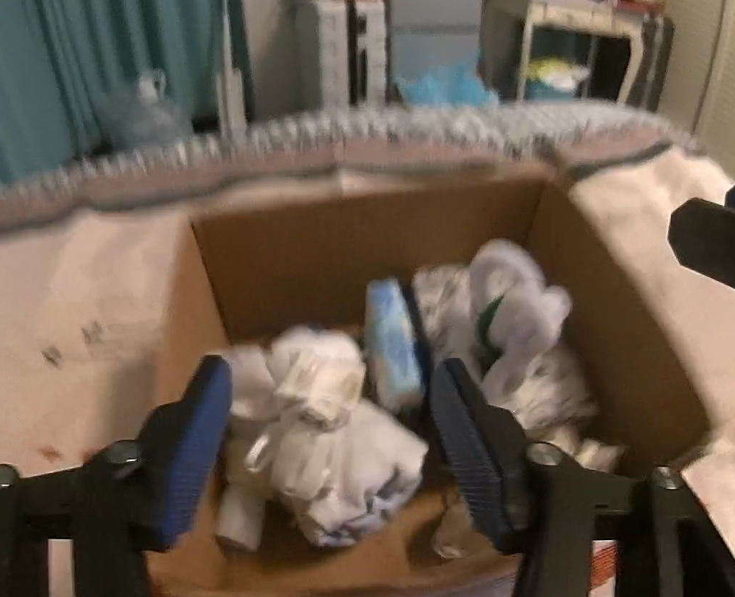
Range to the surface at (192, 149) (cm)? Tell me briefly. About 42.5 cm from the camera.
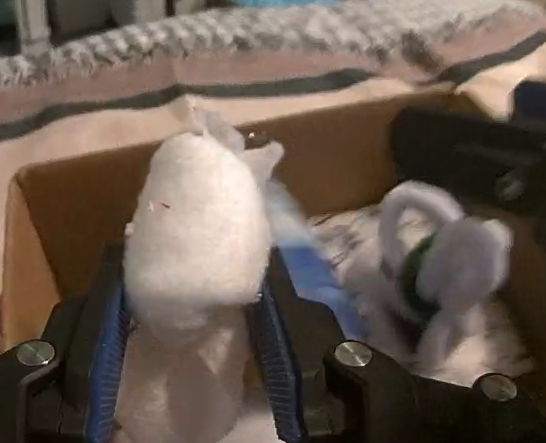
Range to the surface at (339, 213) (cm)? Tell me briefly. About 25.2 cm from the camera.
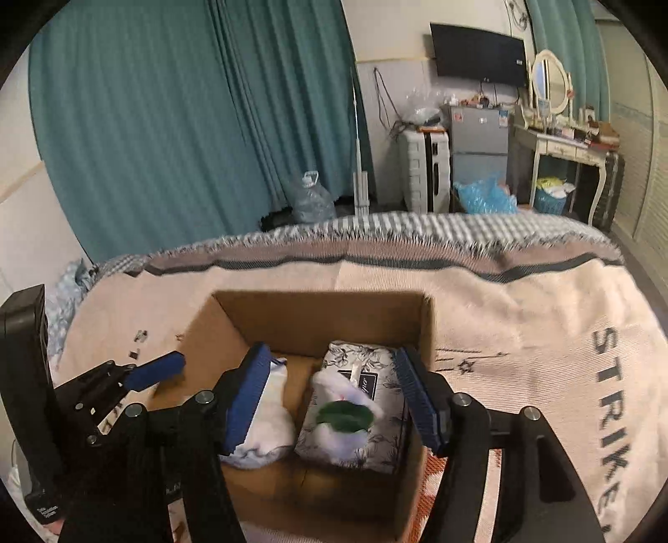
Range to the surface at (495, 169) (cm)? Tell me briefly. About 129.9 cm from the camera.
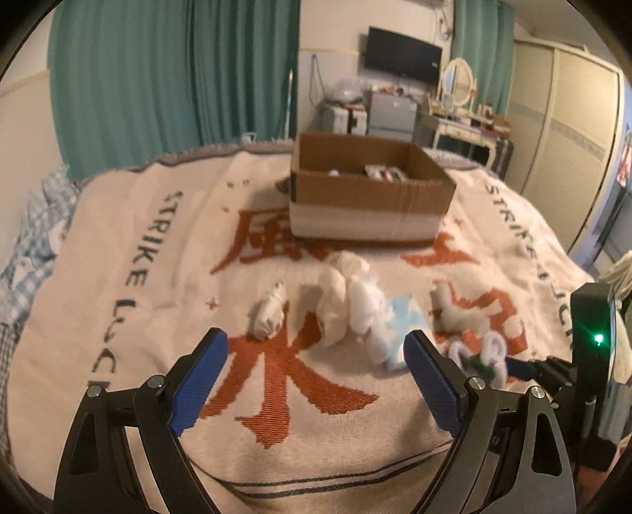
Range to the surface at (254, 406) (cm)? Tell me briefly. About 18.7 cm from the camera.
